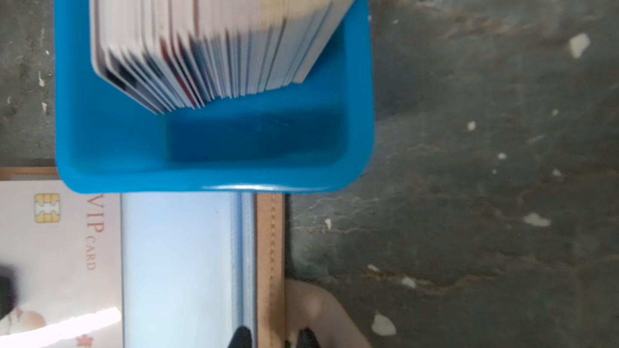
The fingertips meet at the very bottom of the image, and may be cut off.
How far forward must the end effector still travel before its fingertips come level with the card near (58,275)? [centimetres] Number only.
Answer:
2.9
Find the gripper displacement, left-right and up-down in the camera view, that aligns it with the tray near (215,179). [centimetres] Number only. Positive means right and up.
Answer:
[-1.7, 5.3]
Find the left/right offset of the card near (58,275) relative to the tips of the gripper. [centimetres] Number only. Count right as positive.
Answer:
-9.4
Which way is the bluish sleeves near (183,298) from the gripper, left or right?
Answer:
left
